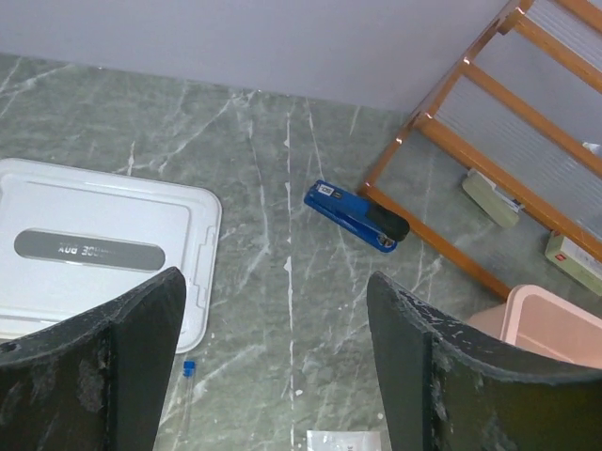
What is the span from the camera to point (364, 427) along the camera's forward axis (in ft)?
1.679

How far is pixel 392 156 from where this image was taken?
2.195ft

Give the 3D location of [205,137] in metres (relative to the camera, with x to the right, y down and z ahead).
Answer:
(-0.140, -0.129, 0.592)

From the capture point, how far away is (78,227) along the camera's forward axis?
48.8 cm

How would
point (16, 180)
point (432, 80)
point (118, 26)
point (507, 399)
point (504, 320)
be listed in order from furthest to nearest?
point (432, 80) > point (118, 26) > point (16, 180) > point (504, 320) > point (507, 399)

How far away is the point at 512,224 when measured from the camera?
64.1cm

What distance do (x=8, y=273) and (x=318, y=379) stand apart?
38.8 centimetres

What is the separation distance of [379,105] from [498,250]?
0.308m

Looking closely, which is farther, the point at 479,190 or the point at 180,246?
the point at 479,190

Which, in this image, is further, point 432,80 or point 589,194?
point 432,80

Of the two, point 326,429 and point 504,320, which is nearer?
point 504,320

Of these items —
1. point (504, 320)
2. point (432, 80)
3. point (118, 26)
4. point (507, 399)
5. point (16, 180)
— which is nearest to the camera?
point (507, 399)

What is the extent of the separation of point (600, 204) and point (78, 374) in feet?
2.140

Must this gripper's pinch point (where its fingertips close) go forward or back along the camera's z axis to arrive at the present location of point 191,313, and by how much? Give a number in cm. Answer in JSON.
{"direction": "forward", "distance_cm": 33.9}

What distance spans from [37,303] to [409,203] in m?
0.525

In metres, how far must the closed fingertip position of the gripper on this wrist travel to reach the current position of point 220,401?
0.390

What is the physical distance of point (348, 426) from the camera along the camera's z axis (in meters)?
0.507

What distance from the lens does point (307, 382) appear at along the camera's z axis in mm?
512

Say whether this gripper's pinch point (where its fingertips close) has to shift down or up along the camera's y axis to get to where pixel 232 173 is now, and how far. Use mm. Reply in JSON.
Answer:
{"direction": "up", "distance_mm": 93}

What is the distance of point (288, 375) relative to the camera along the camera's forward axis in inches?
20.03

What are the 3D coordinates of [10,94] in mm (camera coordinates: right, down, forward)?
(-394, -178, 537)

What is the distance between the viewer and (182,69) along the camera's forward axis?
23.69 inches

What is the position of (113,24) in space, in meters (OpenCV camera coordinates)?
(-0.246, -0.263, 0.524)

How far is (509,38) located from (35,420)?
0.623 meters

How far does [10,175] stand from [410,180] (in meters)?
0.563

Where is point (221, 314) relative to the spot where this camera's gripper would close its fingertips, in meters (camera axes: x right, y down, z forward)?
(-0.092, 0.094, 0.364)

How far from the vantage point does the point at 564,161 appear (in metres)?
0.558
